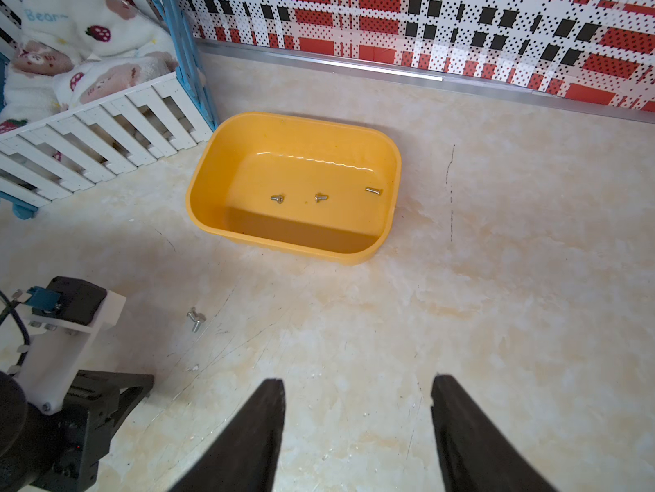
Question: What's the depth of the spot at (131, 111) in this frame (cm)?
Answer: Roughly 37.6 cm from the viewpoint.

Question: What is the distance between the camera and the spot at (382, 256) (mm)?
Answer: About 357 mm.

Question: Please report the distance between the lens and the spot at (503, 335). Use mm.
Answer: Around 305 mm.

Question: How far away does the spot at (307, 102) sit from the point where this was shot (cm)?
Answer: Looks like 46.6 cm.

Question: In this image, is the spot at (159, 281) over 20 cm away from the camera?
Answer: yes

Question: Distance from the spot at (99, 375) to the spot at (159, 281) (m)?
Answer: Around 0.130 m, point to point.

